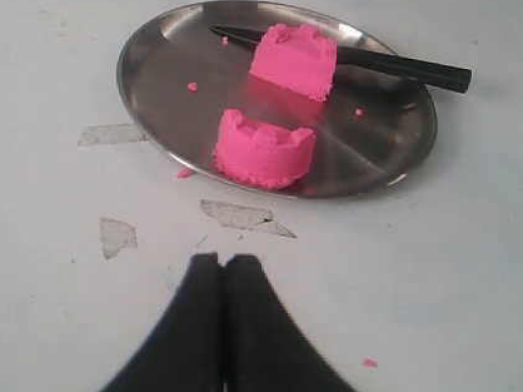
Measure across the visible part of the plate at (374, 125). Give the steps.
Physical size ≈ 25.5 cm
Opposite edges: (117, 76), (435, 121)
Size in pixels = √((435 - 117)² + (121 - 76)²) = 321 px
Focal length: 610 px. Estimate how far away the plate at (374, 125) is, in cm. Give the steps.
Depth = focal length · physical size / size in pixels = 610 · 25.5 / 321 = 48.5 cm
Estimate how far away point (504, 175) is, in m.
0.47
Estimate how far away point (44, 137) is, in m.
0.43
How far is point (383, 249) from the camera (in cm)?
40.1
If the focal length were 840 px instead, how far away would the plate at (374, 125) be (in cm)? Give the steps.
Depth = focal length · physical size / size in pixels = 840 · 25.5 / 321 = 66.7 cm
